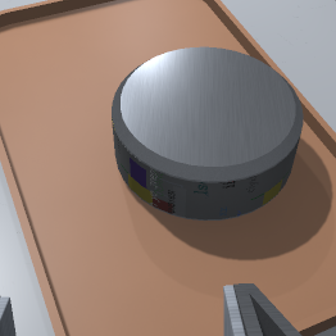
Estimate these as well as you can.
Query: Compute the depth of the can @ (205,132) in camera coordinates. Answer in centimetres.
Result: ~23.7 cm
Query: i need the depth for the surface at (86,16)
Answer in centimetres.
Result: ~35.1 cm
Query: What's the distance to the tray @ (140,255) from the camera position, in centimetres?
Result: ~23.8 cm
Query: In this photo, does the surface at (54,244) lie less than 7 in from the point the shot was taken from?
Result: No
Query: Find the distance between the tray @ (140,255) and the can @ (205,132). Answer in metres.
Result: ~0.058 m
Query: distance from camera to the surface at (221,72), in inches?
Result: ~10.3 in
